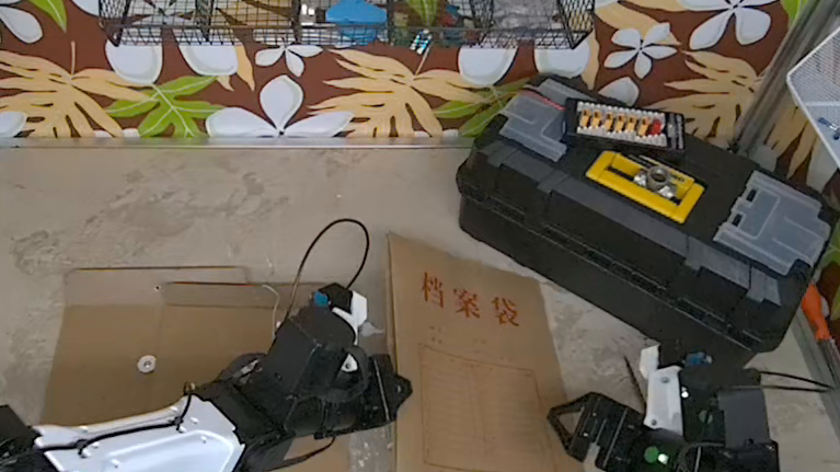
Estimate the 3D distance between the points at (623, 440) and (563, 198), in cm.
29.9
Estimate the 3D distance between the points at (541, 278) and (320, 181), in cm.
35.5
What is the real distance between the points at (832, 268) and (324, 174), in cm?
70.3
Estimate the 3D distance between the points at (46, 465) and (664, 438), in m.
0.549
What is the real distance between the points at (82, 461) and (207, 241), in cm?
65.6
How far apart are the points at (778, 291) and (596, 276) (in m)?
0.188
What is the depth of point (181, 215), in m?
1.146
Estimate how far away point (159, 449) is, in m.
0.561
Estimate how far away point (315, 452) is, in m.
0.773
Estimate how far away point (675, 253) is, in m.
0.894
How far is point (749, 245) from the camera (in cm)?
88.2
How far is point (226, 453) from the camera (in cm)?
61.4
